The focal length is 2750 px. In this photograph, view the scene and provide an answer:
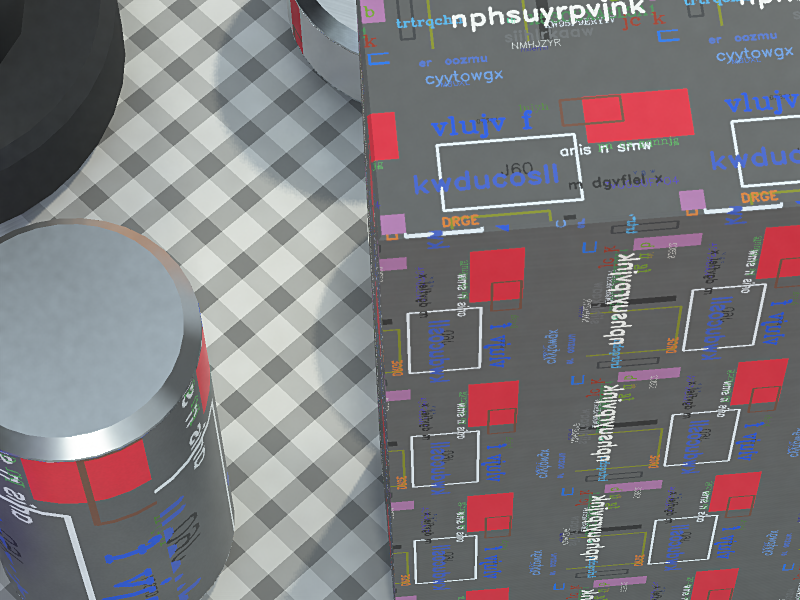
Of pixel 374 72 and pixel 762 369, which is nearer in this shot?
pixel 374 72

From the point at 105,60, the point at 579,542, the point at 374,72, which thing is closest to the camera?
the point at 374,72

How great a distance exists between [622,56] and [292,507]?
0.240 m

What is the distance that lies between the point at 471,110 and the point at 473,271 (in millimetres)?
33

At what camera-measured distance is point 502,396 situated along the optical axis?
620 millimetres

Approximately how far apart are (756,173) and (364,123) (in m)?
0.093

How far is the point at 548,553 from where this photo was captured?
2.306 feet

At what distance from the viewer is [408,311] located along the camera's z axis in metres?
0.581

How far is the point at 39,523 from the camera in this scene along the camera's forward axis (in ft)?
2.250

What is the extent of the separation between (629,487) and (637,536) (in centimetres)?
3.1

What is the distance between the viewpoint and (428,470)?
652mm

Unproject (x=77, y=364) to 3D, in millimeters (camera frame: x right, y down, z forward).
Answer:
(-77, 15, 657)

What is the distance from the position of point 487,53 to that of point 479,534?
159 mm

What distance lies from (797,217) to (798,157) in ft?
0.040

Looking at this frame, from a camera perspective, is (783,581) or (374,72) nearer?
(374,72)

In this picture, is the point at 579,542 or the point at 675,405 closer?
the point at 675,405

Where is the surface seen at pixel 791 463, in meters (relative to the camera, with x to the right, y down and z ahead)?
(0.095, 0.040, 0.666)

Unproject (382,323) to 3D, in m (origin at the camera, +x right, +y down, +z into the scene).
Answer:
(-0.004, 0.005, 0.585)

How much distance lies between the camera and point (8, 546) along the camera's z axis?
2.351 ft

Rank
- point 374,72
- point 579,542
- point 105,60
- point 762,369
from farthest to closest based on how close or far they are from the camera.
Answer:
point 105,60 > point 579,542 > point 762,369 > point 374,72

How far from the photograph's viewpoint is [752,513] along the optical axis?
0.691m

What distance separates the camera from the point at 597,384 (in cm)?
61.9

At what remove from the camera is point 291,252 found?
81.1 cm
